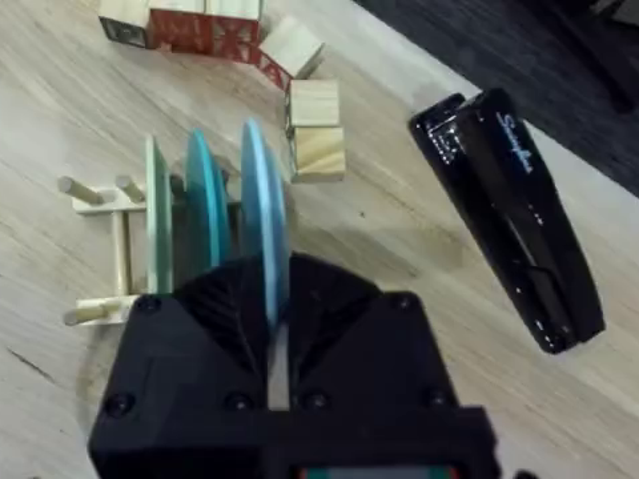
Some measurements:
How long would the black stapler be if I held it up to a ruler?

~17.4 centimeters

If I'm looking through this camera, how far away is the black stapler?

~29.9 centimeters

How wide is the black stapler, for grasping purposes?

~6.1 centimeters

what is distance between the pale cream plate at column 155, row 200 and the dish rack at column 121, row 253

~10.8 centimeters

